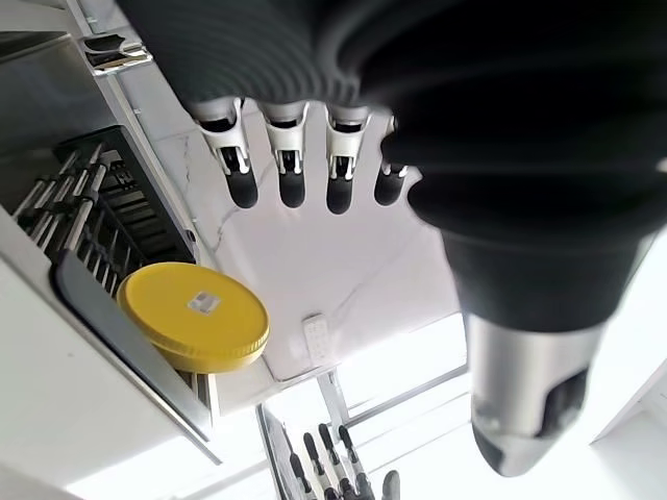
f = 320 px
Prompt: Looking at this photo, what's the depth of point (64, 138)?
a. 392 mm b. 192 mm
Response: a

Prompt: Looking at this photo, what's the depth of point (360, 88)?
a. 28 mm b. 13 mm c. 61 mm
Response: c

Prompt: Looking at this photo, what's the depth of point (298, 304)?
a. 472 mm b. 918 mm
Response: b

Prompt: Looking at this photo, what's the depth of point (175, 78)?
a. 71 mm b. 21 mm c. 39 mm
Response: a

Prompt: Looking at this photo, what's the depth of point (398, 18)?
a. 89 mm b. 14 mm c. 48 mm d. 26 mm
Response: c

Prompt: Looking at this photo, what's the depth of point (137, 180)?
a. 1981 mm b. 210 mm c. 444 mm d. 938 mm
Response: c

